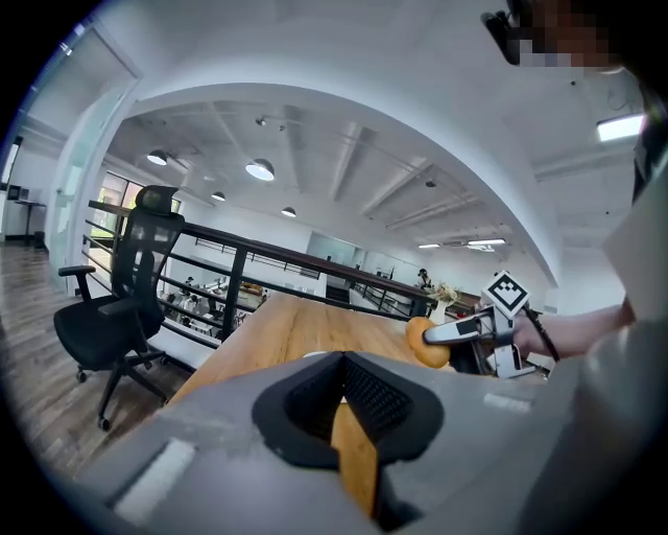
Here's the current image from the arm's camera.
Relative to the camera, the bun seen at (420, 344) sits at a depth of 22 centimetres.
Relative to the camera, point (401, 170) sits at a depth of 333 centimetres.
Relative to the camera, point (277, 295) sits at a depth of 75 centimetres.
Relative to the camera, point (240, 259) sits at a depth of 86 centimetres.
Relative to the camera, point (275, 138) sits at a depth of 297 centimetres.
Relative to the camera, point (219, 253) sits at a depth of 559 centimetres.
